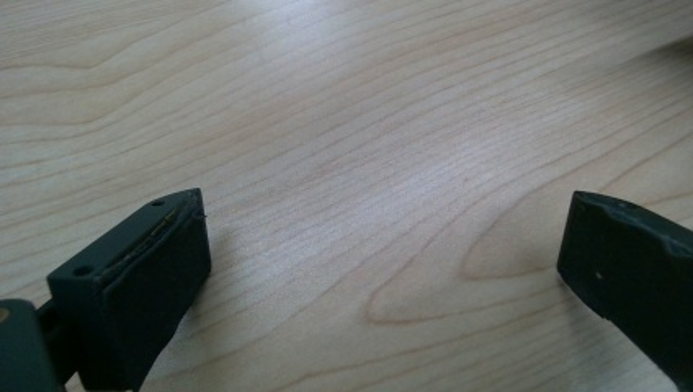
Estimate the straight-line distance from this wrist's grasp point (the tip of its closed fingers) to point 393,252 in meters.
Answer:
0.019

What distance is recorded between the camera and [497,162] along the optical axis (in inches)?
4.34

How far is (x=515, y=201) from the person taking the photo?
0.344ft

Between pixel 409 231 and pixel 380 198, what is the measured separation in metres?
0.013

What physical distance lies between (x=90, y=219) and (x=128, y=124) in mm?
33

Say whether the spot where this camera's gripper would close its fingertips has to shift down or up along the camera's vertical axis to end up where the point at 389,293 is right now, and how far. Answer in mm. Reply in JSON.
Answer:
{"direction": "down", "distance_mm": 24}

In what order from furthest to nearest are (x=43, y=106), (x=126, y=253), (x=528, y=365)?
(x=43, y=106) > (x=528, y=365) > (x=126, y=253)

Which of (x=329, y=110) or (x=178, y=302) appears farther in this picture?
(x=329, y=110)

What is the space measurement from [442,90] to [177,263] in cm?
9.8

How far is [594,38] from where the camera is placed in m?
0.133

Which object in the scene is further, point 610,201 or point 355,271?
point 355,271

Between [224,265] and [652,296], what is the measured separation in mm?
93

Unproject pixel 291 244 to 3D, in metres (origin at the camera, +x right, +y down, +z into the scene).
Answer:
(-0.015, 0.013, 0.099)

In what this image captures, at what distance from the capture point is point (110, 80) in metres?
0.123

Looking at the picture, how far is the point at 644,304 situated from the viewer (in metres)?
0.063

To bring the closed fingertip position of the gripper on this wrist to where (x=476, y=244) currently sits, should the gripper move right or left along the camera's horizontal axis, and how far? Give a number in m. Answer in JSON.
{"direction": "right", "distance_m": 0.026}

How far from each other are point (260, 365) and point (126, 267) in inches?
1.69

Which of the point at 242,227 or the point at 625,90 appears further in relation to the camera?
the point at 625,90

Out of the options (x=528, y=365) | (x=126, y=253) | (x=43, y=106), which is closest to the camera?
(x=126, y=253)

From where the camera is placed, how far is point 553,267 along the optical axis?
0.097 metres

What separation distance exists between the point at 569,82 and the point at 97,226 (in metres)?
0.159

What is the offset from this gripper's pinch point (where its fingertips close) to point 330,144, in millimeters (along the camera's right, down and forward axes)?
(-15, -18, 1)

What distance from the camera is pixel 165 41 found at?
0.131 metres

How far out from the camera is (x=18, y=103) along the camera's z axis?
0.388 ft

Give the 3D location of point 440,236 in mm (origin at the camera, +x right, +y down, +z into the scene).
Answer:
(26, 11, 100)

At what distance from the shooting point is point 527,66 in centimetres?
12.7

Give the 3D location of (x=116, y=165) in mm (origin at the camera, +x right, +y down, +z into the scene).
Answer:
(-71, -9, 109)
